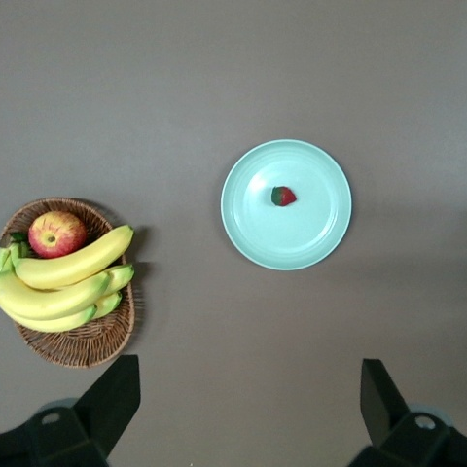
Is the strawberry @ (283, 197) positioned to the left or right of the gripper in this frame?
(A) left
(B) right
(B)
Quick one: fingertip distance to the pale mint-green plate @ (289, 237)?
(A) 28.7 cm
(B) 102.5 cm
(C) 67.0 cm
(D) 43.9 cm
(D)
How far ahead along the tool axis is the strawberry @ (283, 197) from the TCP?
(A) 41.0 cm
(B) 20.8 cm
(C) 159.9 cm
(D) 81.0 cm
(A)
